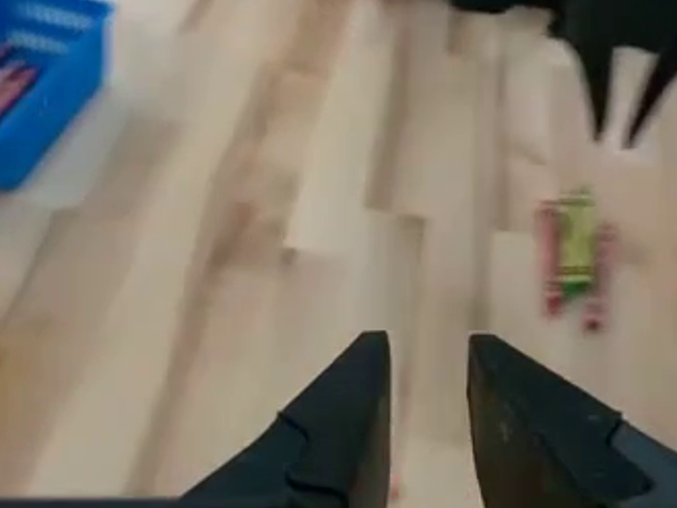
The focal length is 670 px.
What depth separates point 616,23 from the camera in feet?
0.850

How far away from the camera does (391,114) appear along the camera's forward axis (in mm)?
507

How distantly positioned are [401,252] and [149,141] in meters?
0.193

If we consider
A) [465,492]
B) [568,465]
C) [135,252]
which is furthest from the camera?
[135,252]

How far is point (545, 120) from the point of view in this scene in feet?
1.697

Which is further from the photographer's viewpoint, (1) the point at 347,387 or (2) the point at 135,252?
(2) the point at 135,252

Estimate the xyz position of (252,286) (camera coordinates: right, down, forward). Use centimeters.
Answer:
(-5.1, 1.9, 40.6)

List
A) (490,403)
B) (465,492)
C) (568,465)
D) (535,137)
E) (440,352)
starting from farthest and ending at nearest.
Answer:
(535,137) > (440,352) > (465,492) > (490,403) > (568,465)

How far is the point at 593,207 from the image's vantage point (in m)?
0.464

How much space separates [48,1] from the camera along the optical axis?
1.564 ft

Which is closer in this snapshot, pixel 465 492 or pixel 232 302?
pixel 465 492

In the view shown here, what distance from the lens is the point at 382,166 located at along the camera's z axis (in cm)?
47.4

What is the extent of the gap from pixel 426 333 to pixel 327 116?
0.632ft

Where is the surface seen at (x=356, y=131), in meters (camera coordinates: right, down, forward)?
(0.013, -0.091, 0.493)

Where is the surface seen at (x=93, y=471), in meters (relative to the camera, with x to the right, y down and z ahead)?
(-0.120, 0.107, 0.334)

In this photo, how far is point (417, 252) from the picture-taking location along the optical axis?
1.411ft

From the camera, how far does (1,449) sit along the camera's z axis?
0.338 meters

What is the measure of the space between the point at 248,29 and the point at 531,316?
1.090 ft

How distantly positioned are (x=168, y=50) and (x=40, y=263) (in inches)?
8.40

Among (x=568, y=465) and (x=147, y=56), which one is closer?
(x=568, y=465)

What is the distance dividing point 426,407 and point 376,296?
76 mm

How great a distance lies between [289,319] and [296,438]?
1.068ft

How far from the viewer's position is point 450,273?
422 millimetres
